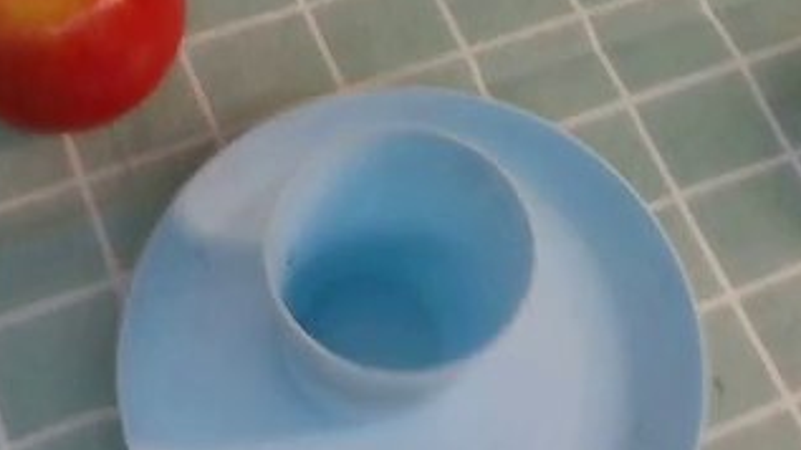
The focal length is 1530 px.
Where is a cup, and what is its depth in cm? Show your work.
Location: (403, 236)
Edges: (373, 134), (430, 393)
Size in pixels = √((430 − 373)² + (393 − 134)²) = 265 px
Physical size ≈ 8.0 cm
Depth = focal length × physical size / size in pixels = 1530 × 8.0 / 265 = 46.2 cm
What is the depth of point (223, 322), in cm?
50.4
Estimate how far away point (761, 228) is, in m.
0.550
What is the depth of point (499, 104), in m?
0.543
